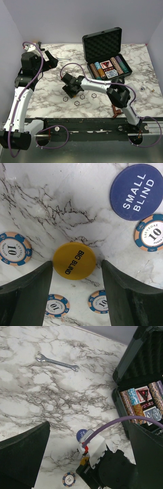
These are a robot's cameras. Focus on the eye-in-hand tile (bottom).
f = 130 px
From the wrist camera view, how far is the wrench at column 57, row 362 from the fingertips?

Measured at the fingertips, my distance to the wrench at column 57, row 362 is 38.7 centimetres.

